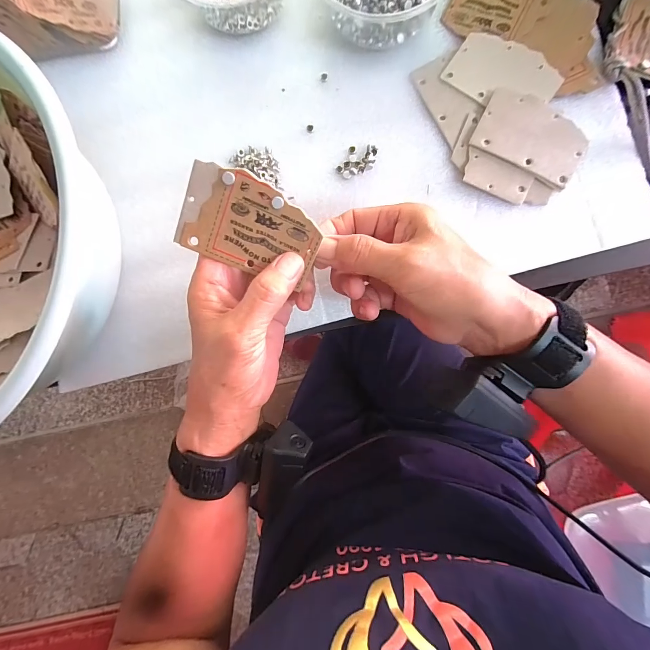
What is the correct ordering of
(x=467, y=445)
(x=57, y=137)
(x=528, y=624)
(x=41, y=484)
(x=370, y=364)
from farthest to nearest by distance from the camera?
(x=41, y=484) > (x=370, y=364) > (x=467, y=445) > (x=57, y=137) > (x=528, y=624)

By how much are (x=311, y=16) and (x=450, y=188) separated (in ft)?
0.64

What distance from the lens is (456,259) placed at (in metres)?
0.19

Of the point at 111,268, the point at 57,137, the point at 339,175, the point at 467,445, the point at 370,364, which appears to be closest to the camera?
the point at 57,137

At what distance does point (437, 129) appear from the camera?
10.95 inches

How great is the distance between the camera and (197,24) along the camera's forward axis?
0.988 ft

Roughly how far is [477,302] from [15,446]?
1476 mm

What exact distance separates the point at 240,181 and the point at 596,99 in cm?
30.1

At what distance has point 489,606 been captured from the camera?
181mm

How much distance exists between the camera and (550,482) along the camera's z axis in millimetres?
993

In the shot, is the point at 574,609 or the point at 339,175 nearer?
the point at 574,609

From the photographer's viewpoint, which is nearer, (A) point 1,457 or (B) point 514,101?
(B) point 514,101

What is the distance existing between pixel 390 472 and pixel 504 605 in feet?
0.54

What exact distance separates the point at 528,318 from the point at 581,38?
0.847 feet

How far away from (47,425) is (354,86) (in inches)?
53.71

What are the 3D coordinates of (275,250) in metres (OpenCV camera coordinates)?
(-0.031, -0.047, 0.209)

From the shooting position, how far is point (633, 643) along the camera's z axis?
150mm

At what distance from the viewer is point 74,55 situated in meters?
0.30

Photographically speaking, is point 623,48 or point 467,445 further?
point 467,445

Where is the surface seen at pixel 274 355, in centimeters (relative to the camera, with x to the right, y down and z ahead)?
(-3.7, 2.3, 24.6)

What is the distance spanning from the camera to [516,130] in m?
0.26

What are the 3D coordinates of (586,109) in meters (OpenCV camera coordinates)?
(0.213, -0.175, 0.270)

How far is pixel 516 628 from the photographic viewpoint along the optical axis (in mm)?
168
